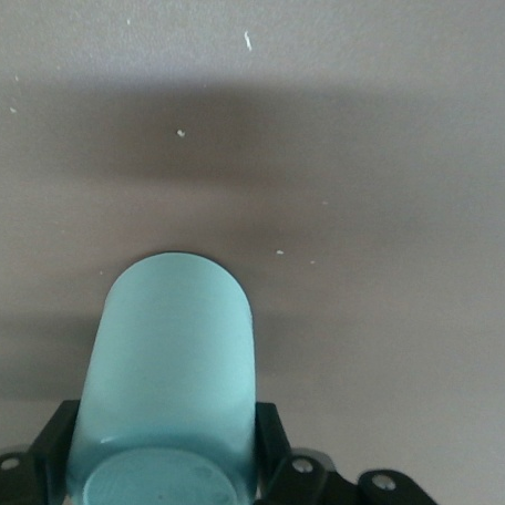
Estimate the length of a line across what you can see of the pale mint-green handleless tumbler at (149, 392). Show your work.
True span ≈ 5.5 cm
Edge pixels: (83, 392), (255, 392)
Span in the image = 255 − 83 = 172 px
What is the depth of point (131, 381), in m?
0.124
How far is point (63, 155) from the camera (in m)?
0.162
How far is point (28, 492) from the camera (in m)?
0.105
